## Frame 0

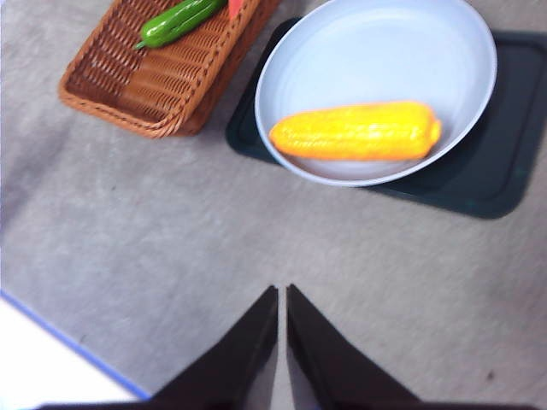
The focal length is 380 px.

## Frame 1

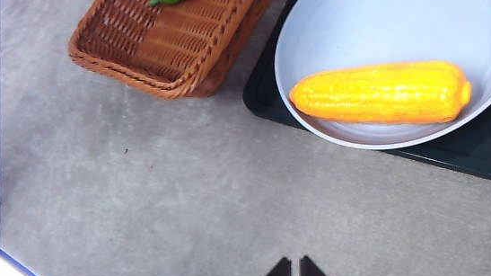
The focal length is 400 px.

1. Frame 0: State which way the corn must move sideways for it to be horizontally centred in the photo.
Left
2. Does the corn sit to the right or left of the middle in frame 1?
Right
